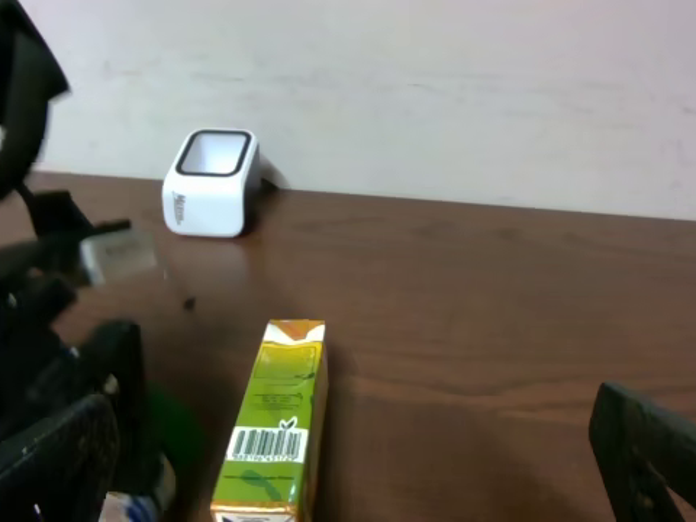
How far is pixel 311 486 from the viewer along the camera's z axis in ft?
0.773

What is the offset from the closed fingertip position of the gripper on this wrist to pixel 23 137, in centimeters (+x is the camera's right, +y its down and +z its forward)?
(-11.5, -7.9, 7.0)

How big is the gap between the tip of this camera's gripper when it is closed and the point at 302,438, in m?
0.141

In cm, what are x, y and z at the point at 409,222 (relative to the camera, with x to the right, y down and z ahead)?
(7.1, -4.4, 54.2)

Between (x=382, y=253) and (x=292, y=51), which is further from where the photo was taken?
(x=292, y=51)

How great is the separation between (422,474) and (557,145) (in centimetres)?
41.6

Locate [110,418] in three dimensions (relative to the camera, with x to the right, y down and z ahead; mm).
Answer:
(-47, 31, 93)

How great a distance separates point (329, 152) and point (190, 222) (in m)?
0.194

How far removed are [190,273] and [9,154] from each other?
0.287 metres

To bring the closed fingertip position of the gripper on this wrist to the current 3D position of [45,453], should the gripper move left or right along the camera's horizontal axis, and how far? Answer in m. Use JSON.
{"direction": "left", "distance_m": 0.047}

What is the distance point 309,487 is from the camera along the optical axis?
9.03 inches

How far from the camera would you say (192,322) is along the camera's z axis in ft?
1.263

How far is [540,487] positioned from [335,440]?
0.394 ft

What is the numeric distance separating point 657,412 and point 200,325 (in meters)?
0.350

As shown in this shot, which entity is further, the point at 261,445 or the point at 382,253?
the point at 382,253

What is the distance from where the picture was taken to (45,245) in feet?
0.707

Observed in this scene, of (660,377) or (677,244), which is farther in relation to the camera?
(677,244)

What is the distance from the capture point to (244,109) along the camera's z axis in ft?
1.895

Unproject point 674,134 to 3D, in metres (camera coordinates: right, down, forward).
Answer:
(0.354, -0.138, 0.507)

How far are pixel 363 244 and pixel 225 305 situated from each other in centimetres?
16.3

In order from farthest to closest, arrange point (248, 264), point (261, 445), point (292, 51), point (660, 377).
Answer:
point (292, 51) > point (248, 264) > point (660, 377) > point (261, 445)

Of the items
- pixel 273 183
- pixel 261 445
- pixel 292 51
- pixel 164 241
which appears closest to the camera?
pixel 261 445

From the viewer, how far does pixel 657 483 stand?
0.265 feet

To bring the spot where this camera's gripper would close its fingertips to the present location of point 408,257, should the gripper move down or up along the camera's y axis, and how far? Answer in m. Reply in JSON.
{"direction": "up", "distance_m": 0.038}

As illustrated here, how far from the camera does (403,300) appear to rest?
0.415 meters

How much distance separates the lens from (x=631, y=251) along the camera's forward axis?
492 mm

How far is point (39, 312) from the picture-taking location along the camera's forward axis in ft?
0.562
